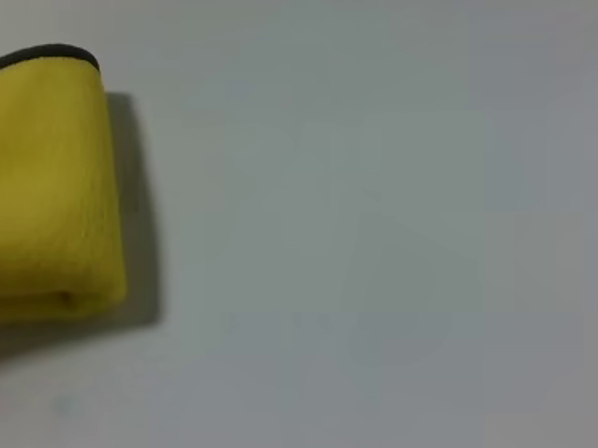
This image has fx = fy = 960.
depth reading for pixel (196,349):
43 cm
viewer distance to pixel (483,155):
51 cm
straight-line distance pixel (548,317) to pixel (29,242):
24 cm
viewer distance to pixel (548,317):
45 cm
